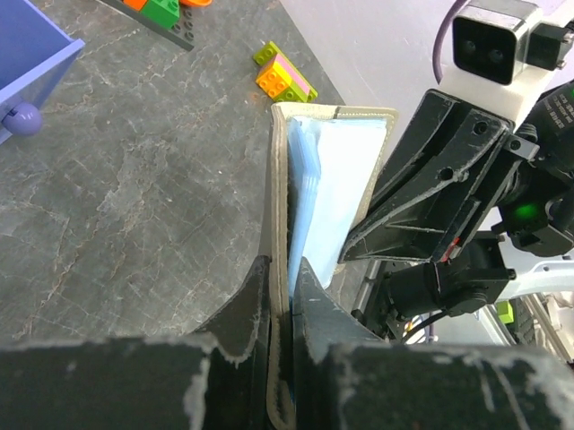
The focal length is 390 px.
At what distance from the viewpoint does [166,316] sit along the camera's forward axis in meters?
0.274

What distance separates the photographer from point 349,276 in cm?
47.9

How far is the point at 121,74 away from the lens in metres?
0.327

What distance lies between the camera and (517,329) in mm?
901

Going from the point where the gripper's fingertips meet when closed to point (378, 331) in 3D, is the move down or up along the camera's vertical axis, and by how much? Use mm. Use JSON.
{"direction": "down", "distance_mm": 123}

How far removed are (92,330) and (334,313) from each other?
7.80 inches

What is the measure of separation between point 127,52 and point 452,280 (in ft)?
1.333

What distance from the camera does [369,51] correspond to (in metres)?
0.669

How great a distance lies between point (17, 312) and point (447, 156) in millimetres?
257

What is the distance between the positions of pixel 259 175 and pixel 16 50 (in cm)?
24.0

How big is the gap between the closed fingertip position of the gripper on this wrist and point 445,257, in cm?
15.3

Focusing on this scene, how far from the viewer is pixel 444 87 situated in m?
0.255

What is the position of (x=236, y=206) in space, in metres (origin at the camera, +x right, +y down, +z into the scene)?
(-0.049, -0.008, 0.373)

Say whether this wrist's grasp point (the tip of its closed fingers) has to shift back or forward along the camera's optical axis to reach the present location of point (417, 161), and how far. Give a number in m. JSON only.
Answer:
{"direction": "forward", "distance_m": 0.090}

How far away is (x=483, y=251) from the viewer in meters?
0.439

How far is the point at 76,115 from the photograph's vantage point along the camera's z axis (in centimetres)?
28.1

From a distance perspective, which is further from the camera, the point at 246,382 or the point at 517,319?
the point at 517,319

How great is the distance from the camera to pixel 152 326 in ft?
0.861

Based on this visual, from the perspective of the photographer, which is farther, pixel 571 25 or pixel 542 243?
pixel 542 243

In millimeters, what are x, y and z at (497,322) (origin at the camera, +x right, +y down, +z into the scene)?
(471, 240, 862)

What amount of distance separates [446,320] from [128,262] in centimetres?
55.4

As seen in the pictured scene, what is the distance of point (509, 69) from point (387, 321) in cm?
33.7

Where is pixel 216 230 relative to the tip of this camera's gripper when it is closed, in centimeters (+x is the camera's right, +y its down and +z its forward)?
(-6.0, -0.5, 19.2)

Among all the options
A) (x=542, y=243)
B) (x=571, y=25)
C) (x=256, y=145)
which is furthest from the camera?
(x=256, y=145)

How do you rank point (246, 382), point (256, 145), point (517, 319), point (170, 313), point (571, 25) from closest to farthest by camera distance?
point (246, 382) → point (571, 25) → point (170, 313) → point (256, 145) → point (517, 319)

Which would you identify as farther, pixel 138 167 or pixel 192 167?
pixel 192 167

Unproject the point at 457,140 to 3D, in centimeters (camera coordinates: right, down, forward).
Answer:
(10.1, -4.4, 22.9)
